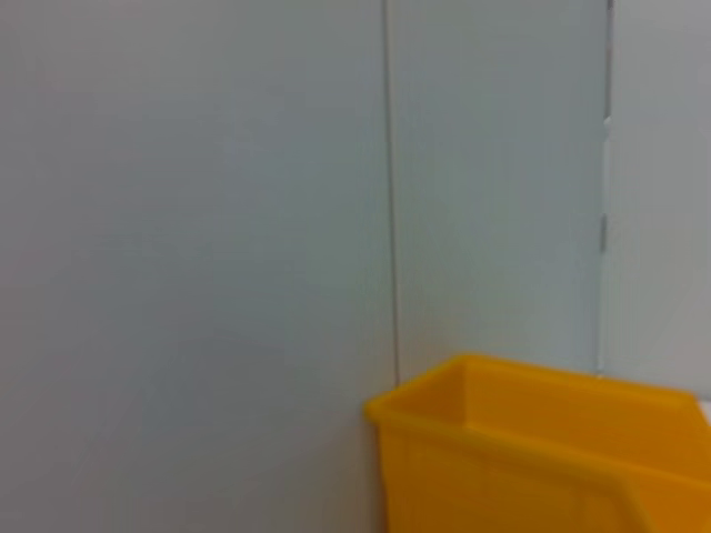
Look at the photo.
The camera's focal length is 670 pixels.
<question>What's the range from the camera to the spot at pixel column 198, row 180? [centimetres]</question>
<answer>~36.4 centimetres</answer>
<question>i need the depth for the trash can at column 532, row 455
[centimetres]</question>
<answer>~40.7 centimetres</answer>
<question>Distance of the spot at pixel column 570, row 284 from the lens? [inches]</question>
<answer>~29.9 inches</answer>
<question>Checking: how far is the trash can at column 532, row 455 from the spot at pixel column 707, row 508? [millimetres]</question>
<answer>~154 millimetres</answer>
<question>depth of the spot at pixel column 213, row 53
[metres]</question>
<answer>~0.362 metres</answer>
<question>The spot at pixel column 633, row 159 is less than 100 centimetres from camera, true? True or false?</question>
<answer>true</answer>
